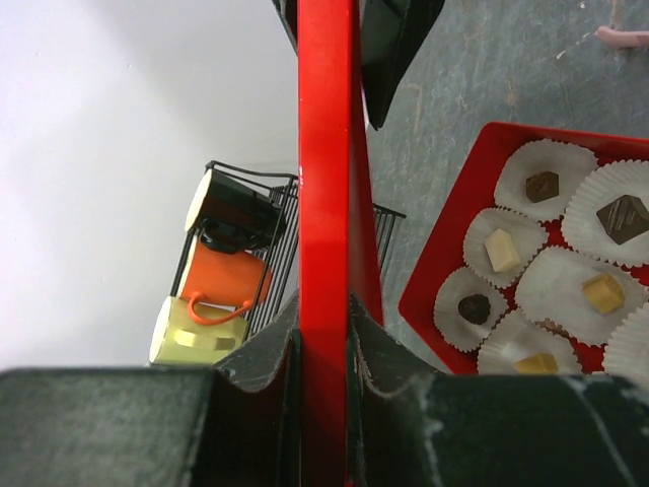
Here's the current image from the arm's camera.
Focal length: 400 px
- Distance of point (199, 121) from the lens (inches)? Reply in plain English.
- The distance between the lens and point (199, 121) is 25.2 inches.
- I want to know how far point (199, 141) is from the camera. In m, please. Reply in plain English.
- Seen from the camera, point (199, 141) lies at a depth of 0.646 meters.
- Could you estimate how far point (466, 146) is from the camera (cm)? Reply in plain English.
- The distance between the lens and point (466, 146) is 46.2 centimeters.
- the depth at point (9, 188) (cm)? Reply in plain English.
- The estimated depth of point (9, 188) from the camera is 55.6 centimeters.
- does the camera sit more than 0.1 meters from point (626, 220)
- Yes
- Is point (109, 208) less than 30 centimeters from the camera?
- No
